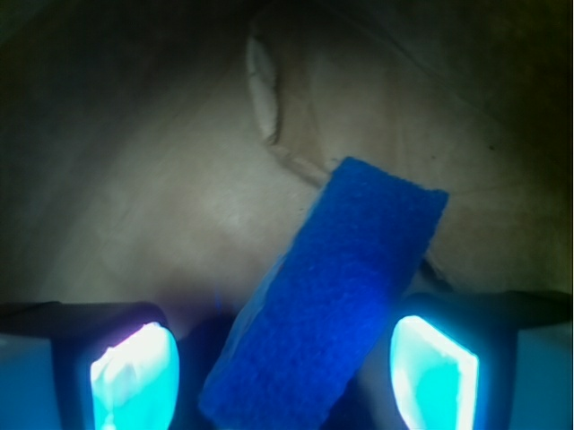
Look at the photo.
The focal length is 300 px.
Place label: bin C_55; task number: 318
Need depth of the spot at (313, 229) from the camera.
~2.7 in

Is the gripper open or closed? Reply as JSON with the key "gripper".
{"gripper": "open"}

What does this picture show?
A dim close-up from a gripper's camera shows a bright blue rectangular block with a rough, sponge-like surface on a brownish surface, with a glowing cyan-lit fingertip on each side.

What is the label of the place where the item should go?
The item should go in bin C_55.

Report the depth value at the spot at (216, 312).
~3.8 in

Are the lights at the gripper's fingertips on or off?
The lights at the fingertips are on.

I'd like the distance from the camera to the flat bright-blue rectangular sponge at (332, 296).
~2.6 in

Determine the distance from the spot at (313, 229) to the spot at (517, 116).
~3.2 in

